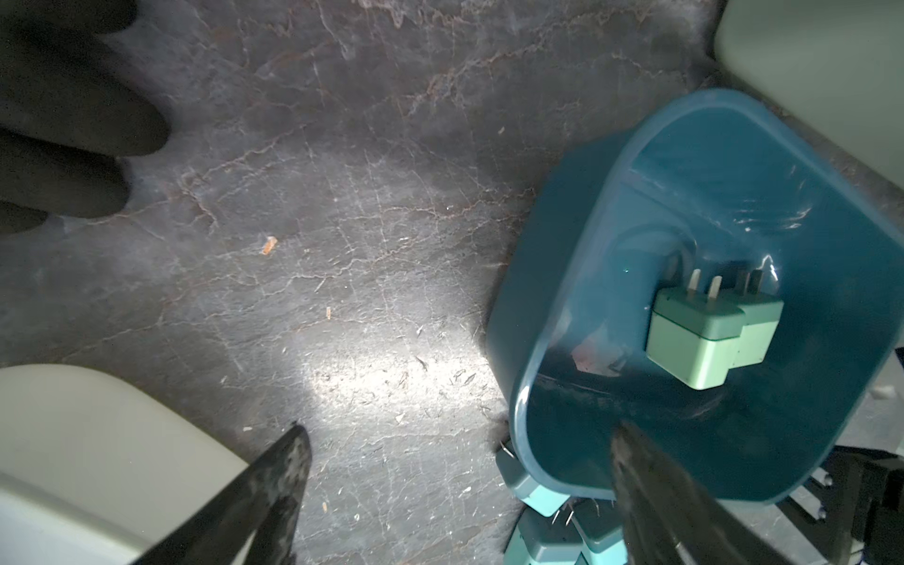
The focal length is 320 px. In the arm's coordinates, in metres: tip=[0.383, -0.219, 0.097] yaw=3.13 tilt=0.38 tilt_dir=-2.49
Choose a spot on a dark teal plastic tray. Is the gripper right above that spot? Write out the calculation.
Dark teal plastic tray: at (707, 191)
Going straight down, the gripper lands at: (410, 339)
Gap right in the image ≈ 0.177 m
Gap up in the image ≈ 0.072 m
Image right, in the arm's axes = (cos(yaw), sin(yaw)) = (cos(3.13), sin(3.13)) = (-1.000, 0.012)
Image up, in the arm's axes = (-sin(yaw), cos(yaw)) = (-0.012, -1.000)
Move = gap right × image right + gap up × image up = 0.177 × (-1.000, 0.012) + 0.072 × (-0.012, -1.000) = (-0.178, -0.070) m
New position = tip + move = (0.383, -0.219) + (-0.178, -0.070) = (0.205, -0.289) m
Length of the move = √((-0.178)² + (-0.070)²) = 0.191 m
Lined up (within 0.02 m)? 0.191 ≥ 0.02, so no
